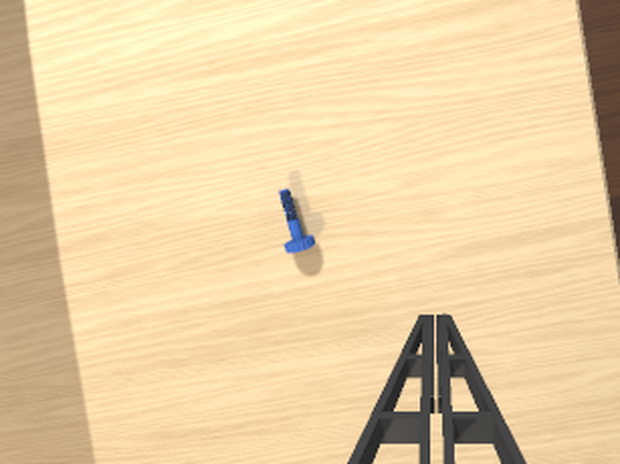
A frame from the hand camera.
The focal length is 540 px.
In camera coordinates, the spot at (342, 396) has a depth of 29.2 centimeters.
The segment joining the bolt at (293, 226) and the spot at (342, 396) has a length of 9.5 centimeters.
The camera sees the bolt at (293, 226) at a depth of 26.3 centimeters.
